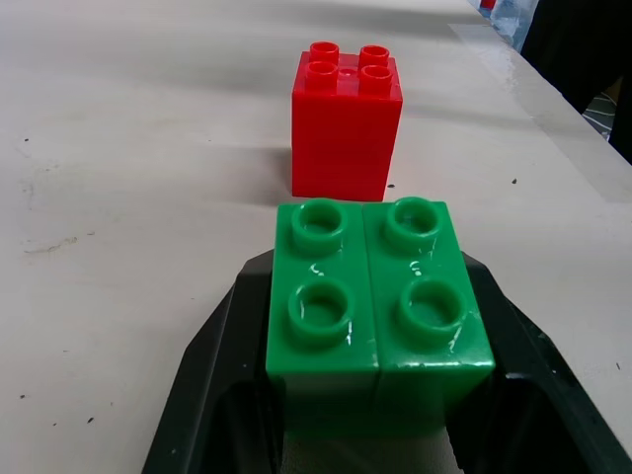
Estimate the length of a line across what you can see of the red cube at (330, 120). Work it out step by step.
Actual size: about 2.9 cm
Endpoints: (293, 118), (397, 125)
Size in the image = sqrt((397 - 293)^2 + (125 - 118)^2) = 104 px
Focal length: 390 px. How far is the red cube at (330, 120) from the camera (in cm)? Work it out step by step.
Depth = focal length * actual size / size in the image = 390 * 2.9 / 104 = 10.9 cm
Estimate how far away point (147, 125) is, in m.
0.15
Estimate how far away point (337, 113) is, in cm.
10.8
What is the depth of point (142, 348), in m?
0.09
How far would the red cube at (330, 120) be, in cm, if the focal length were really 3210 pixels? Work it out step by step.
Depth = focal length * actual size / size in the image = 3210 * 2.9 / 104 = 89.5 cm
